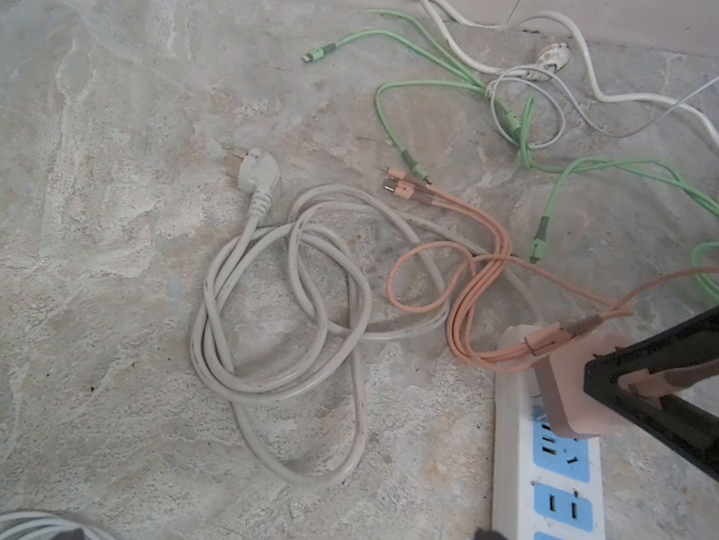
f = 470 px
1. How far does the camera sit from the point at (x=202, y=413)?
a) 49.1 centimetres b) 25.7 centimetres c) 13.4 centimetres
b
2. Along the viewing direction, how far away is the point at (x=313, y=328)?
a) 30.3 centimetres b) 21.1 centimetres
a
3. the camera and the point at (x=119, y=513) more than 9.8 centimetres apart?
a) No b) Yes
b
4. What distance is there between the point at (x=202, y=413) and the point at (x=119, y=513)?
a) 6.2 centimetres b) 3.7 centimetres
a
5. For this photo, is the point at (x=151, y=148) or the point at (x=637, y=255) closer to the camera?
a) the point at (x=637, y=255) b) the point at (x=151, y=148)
b
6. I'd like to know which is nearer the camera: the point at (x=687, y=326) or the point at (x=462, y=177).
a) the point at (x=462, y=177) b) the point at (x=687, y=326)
b
